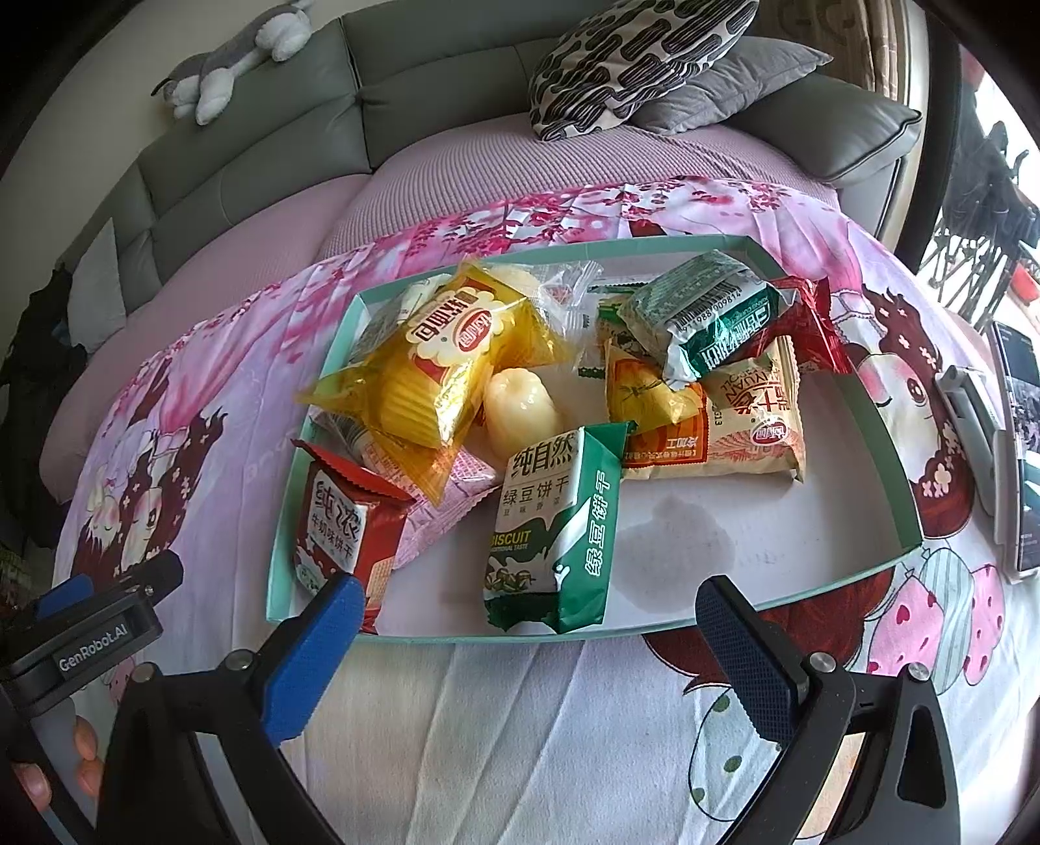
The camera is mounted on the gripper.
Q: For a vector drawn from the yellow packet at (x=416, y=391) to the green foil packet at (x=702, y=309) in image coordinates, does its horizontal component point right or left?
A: right
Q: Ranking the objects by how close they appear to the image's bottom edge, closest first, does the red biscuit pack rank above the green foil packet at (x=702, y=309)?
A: yes
